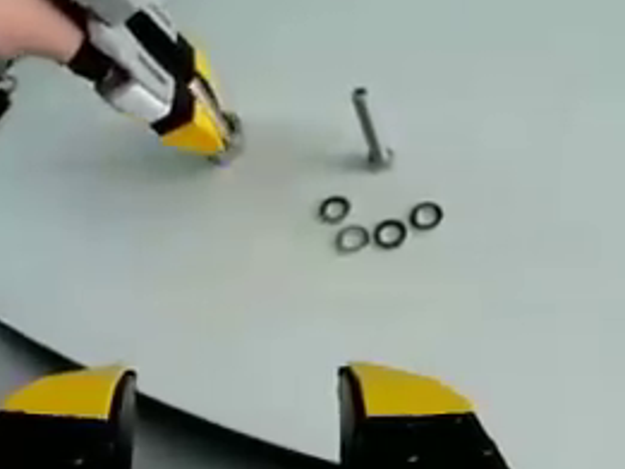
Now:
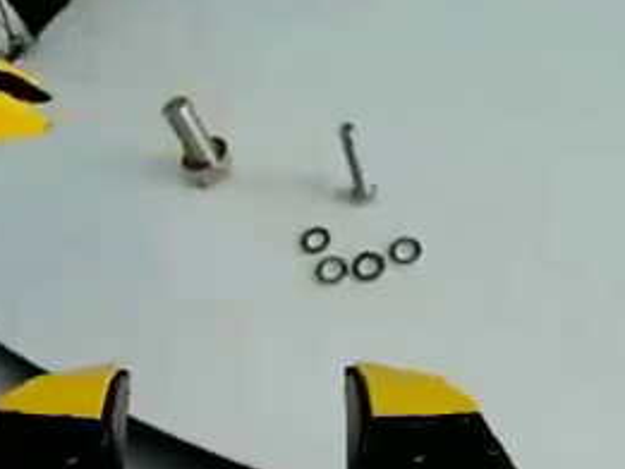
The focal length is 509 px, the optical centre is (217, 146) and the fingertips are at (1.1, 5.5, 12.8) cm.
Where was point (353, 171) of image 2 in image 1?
[368, 137]
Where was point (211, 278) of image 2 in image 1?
[228, 255]
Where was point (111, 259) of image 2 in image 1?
[127, 242]
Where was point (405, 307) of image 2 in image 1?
[426, 274]
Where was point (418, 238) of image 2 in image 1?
[438, 202]
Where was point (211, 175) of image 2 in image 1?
[225, 151]
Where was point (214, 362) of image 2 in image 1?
[231, 340]
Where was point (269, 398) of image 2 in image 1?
[284, 375]
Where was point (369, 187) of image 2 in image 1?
[386, 153]
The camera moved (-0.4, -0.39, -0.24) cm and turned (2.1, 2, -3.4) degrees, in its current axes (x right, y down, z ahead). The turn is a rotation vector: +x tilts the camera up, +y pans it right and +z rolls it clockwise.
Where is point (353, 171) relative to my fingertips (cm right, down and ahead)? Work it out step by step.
Match in image 1: (368, 137)
Lens distortion: small
Corrected for the turn = (368, 137) rotated by (-2.1, -2, 3.4) degrees = (349, 164)
Shift in y = 164 - 171 = -7 px, too small to triangulate
Depth ≈ 28.8 cm
Right of the camera ≈ 7.9 cm
Down from the camera ≈ 1.4 cm
From the fingertips = (right, down, depth) - fingertips = (7.9, 1.4, 28.8) - (1.1, 5.5, 12.8) = (6.8, -4.1, 16.0) cm
Would the fingertips close on that exact spot? no
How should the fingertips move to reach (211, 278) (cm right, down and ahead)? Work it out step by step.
Match in image 1: (228, 255)
Lens distortion: small
Corrected for the turn = (228, 255) rotated by (-2.1, -2, 3.4) degrees = (203, 275)
Shift in x = 203 - 211 = -8 px, too small to triangulate
Depth ≈ 30.6 cm
Right of the camera ≈ -0.3 cm
Down from the camera ≈ 8.1 cm
From the fingertips = (right, down, depth) - fingertips = (-0.3, 8.1, 30.6) - (1.1, 5.5, 12.8) = (-1.4, 2.6, 17.8) cm
Would the fingertips close on that exact spot? no
